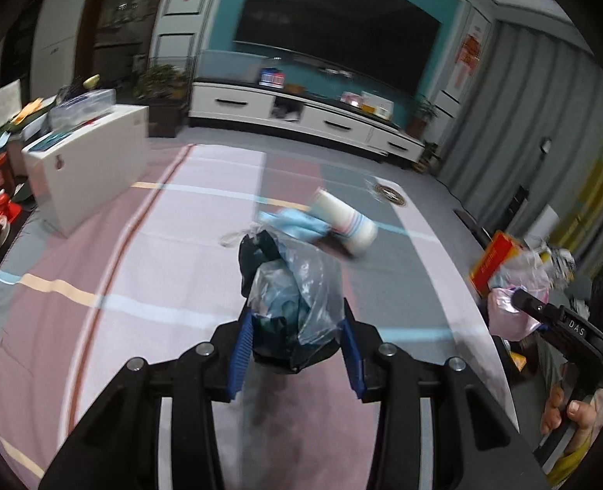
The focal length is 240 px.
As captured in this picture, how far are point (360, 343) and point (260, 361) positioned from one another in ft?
0.170

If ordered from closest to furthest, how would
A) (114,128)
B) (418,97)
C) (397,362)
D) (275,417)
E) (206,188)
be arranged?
(397,362) → (275,417) → (114,128) → (206,188) → (418,97)

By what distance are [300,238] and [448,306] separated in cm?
25.8

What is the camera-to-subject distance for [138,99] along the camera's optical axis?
123.6cm

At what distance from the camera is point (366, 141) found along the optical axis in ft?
6.073

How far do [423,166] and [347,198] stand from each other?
90.13 inches

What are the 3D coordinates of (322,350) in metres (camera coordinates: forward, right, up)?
(0.097, 0.009, -0.046)

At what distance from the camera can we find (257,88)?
1.415 metres

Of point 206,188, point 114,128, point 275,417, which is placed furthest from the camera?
point 206,188

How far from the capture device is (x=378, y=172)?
1.840m

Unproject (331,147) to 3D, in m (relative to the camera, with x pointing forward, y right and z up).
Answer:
(1.881, 0.259, 0.821)

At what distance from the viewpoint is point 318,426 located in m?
0.160

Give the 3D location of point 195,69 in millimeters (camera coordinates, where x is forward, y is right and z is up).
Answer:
(1302, -786, 1328)

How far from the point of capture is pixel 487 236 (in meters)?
1.605

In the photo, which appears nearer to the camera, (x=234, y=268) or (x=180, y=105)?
(x=234, y=268)

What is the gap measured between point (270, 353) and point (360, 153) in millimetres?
2120

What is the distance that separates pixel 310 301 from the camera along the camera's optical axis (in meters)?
0.095

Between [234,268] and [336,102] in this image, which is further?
[336,102]

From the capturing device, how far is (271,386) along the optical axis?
0.582 feet

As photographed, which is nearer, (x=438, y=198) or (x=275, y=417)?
(x=275, y=417)

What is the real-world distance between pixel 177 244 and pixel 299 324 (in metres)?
0.218

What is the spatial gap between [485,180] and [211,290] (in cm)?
258.4

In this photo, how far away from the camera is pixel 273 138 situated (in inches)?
67.06
